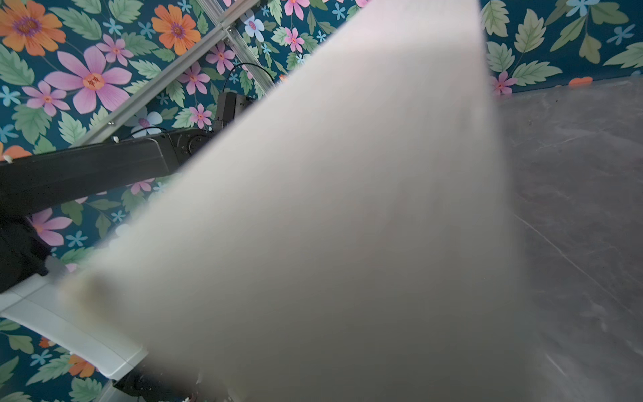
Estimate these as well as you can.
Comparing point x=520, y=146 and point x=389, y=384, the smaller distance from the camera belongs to point x=389, y=384.
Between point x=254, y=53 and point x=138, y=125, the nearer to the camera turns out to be point x=138, y=125.
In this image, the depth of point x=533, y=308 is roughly 275 mm.
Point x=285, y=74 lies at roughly 782 mm from the camera.
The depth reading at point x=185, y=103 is 684 mm.
